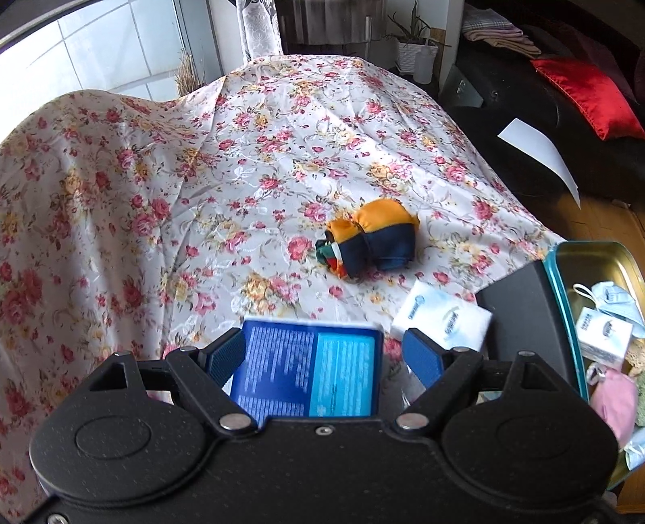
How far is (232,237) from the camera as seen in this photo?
291 mm

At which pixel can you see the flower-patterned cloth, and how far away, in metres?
(202, 161), 0.350 metres

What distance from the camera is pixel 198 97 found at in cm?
42.2

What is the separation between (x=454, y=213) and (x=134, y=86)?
131.0 cm

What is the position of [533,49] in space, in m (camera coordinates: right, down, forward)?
(0.784, -0.796, 0.701)

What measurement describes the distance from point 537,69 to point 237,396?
1.195m

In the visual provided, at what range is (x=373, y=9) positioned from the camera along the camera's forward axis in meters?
0.535

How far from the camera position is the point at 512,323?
20.3 cm

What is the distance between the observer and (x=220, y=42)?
864 millimetres

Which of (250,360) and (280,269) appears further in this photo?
(280,269)

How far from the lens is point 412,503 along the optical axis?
0.116 feet

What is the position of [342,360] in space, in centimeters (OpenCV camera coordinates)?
(1.0, 5.8, 17.2)

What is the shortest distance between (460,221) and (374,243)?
0.341 feet

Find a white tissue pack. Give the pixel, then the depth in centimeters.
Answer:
[442, 319], 20.8 centimeters

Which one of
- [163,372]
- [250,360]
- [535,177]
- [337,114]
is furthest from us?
[535,177]

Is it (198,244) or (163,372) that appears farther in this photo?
(198,244)

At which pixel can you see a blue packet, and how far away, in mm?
[311, 371], 169 mm

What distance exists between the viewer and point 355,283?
0.263 meters

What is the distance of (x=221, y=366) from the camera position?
10.5 centimetres

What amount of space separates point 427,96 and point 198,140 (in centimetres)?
41.2
